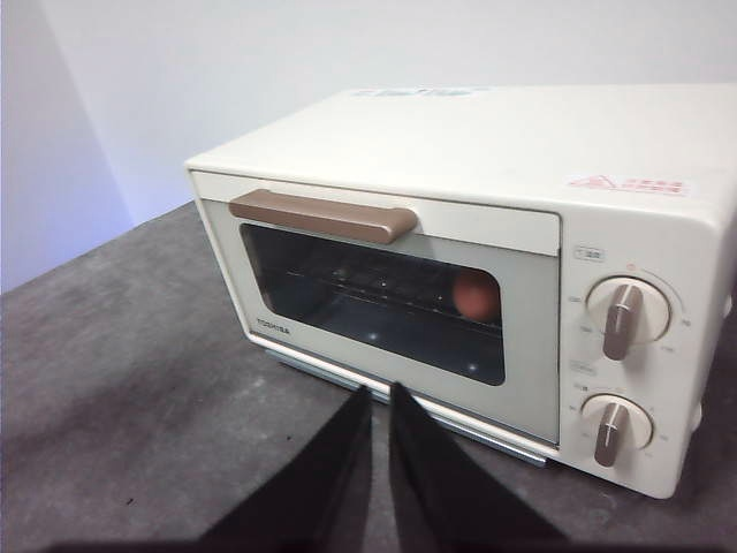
How far from the camera would you say point column 694, row 505 is? In millimeters, please. Answer: ~317 mm
For this image, is point column 564, row 530 less than 700 mm away from the camera? Write 1 for yes and 0 for no. Answer: 1
Estimate how far from the lens point column 597, row 115 is. In millimeters, please. Answer: ~332 mm
Measure point column 597, row 115 to point column 694, row 505, straight line. In millimeters, please. Answer: ~248 mm
If I'm looking through this camera, how far away is point column 24, row 217? In millimeters, please. Answer: ~895 mm
Which one is farther, camera-wise: point column 101, row 275 or point column 4, row 480? Answer: point column 101, row 275
